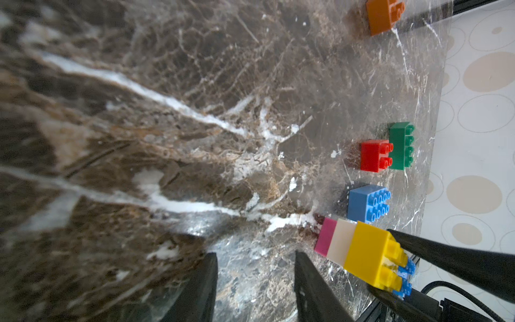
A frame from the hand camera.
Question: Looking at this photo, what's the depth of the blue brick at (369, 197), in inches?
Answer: 7.6 inches

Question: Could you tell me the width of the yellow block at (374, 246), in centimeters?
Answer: 4.3 centimeters

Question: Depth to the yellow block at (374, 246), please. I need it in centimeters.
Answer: 11.4 centimeters

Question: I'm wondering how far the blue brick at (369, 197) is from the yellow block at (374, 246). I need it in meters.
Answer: 0.094 meters

